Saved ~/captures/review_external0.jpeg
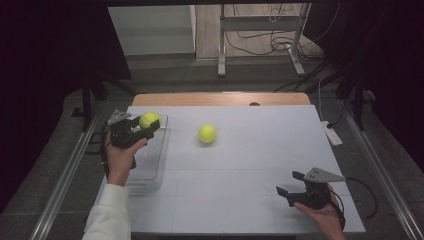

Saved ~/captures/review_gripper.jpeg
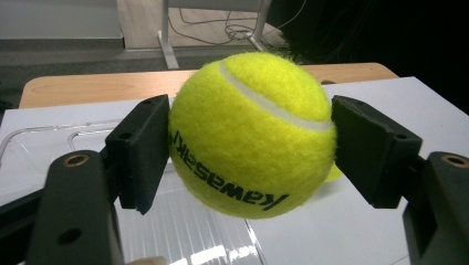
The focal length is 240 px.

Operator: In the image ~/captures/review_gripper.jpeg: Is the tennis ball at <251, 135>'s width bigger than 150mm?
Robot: No.
